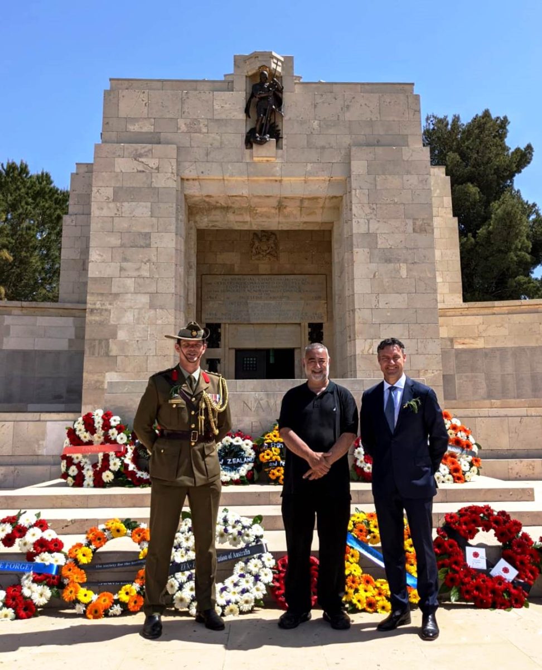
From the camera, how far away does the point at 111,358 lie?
409 inches

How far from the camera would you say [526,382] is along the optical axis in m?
12.3

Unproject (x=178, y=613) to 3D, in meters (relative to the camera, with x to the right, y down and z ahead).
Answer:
(-0.67, 2.02, 3.83)

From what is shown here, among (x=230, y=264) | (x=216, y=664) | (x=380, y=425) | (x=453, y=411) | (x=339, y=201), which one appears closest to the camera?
(x=216, y=664)

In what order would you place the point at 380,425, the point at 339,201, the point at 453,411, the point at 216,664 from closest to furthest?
the point at 216,664
the point at 380,425
the point at 453,411
the point at 339,201

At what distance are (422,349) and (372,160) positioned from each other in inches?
163

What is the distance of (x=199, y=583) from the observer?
11.7ft

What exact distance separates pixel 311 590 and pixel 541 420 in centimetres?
691

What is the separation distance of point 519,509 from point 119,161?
9577 millimetres

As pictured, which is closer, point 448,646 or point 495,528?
point 448,646

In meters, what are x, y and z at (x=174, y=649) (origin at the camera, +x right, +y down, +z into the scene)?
(-0.59, 1.92, 3.23)

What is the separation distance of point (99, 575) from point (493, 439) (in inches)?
289

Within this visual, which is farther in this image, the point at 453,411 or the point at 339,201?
the point at 339,201

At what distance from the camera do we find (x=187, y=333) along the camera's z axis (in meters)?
3.84

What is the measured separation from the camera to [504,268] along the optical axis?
21797 mm

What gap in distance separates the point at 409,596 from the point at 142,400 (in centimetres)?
243

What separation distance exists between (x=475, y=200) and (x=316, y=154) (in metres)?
14.4

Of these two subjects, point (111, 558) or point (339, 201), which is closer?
point (111, 558)

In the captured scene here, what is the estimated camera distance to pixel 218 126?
1124 centimetres

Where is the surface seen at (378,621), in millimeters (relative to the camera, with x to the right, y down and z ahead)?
(752, 1991, 3682)

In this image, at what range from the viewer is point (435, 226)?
14227 mm

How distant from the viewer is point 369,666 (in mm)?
2980

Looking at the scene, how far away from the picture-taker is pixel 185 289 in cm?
1191
